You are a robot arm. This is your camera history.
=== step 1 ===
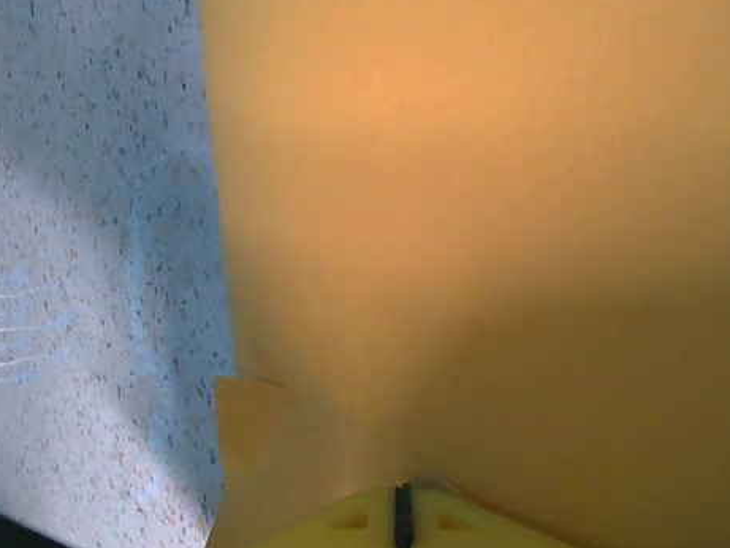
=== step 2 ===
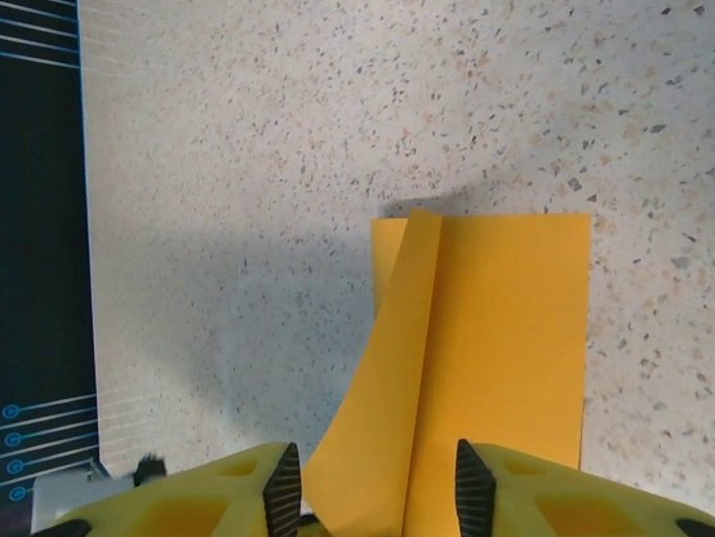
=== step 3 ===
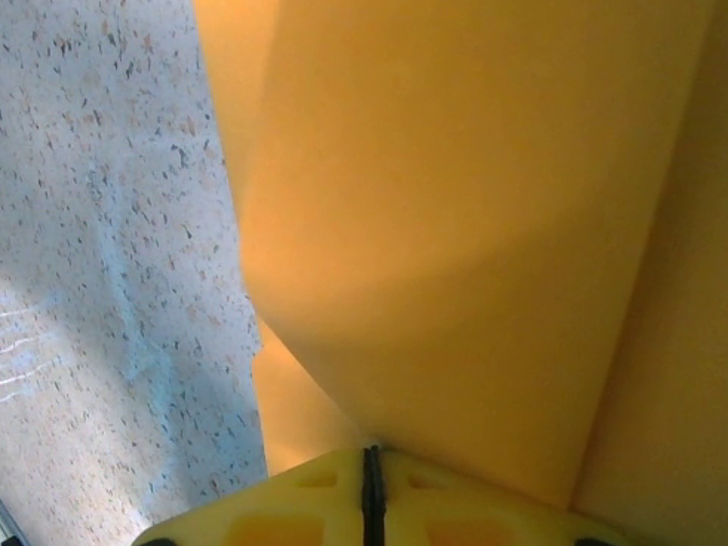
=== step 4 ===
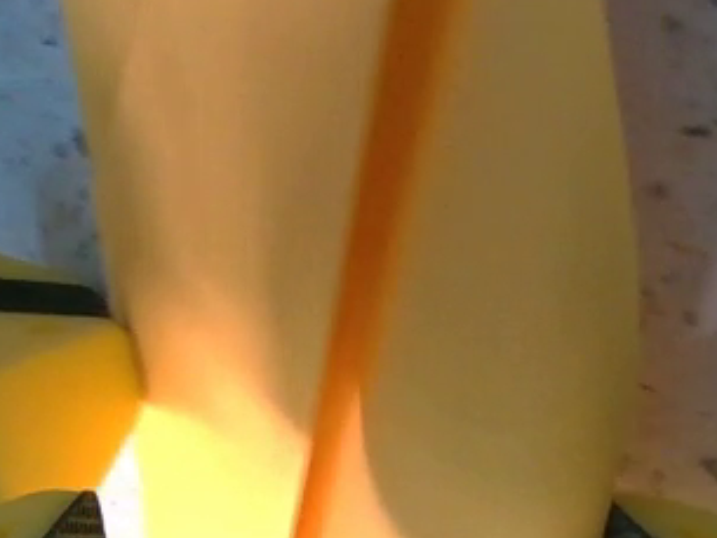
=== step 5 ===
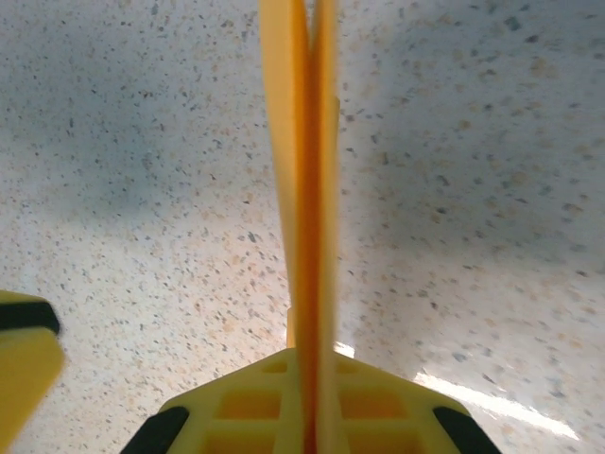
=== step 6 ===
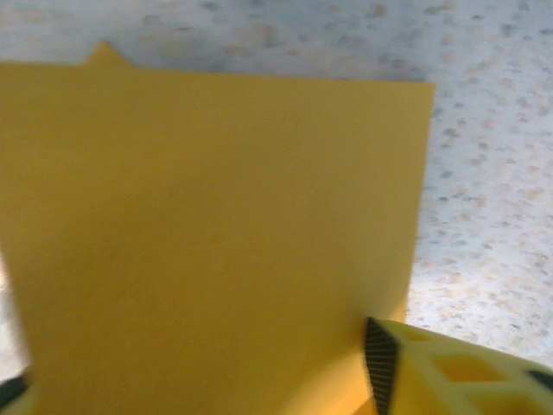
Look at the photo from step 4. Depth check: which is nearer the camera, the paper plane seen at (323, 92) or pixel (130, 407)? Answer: paper plane seen at (323, 92)
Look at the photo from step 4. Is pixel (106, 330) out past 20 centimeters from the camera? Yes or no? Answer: No
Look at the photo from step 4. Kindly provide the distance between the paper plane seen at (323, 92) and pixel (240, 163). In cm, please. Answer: 1.7
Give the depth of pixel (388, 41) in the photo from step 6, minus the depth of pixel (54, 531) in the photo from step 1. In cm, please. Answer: -20.1
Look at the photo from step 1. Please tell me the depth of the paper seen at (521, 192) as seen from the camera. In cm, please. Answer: 7.3
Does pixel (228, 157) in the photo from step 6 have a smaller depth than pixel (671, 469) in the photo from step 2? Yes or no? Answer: Yes
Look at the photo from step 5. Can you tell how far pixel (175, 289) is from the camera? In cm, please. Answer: 19.5
